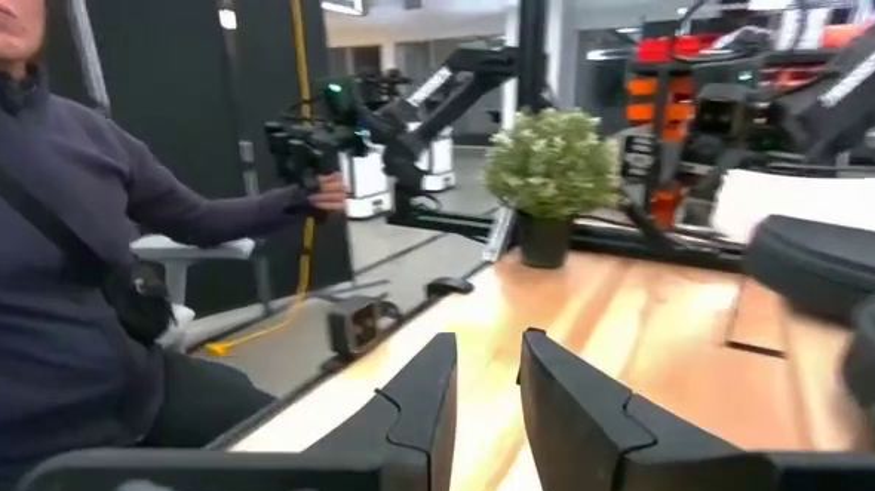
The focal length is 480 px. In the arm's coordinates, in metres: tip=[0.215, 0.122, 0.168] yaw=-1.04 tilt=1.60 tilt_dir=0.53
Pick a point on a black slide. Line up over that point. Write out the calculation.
Black slide: pixel (828, 264)
Where the gripper would land: below the picture
Offset right in the picture ≈ 0.156 m
Offset up in the picture ≈ 0.093 m
Picture right, in the arm's axes = (cos(yaw), sin(yaw)) = (cos(-1.04), sin(-1.04)) = (0.506, -0.862)
Picture up, in the arm's axes = (-sin(yaw), cos(yaw)) = (0.862, 0.506)
Move = offset right × picture right + offset up × picture up = 0.156 × (0.506, -0.862) + 0.093 × (0.862, 0.506) = (0.159, -0.087) m
New position = tip + move = (0.215, 0.122) + (0.159, -0.087) = (0.374, 0.035) m
Length of the move = √(0.159² + (-0.087)²) = 0.181 m
Lined up before moving (within 0.02 m)? 0.181 ≥ 0.02, so no
